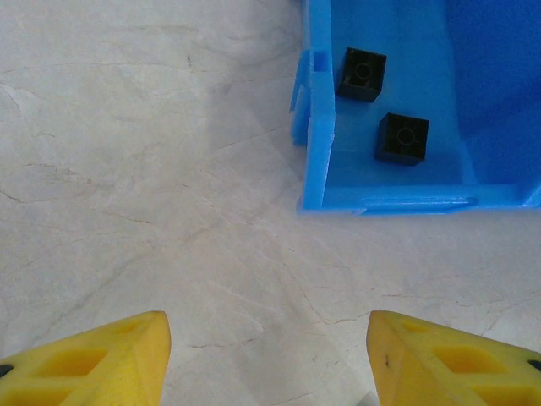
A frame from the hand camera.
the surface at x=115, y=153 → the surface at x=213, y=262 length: 0.12 m.
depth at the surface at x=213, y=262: 0.26 m.
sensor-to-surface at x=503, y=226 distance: 0.26 m.
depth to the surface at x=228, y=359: 0.25 m.
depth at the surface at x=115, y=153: 0.27 m.
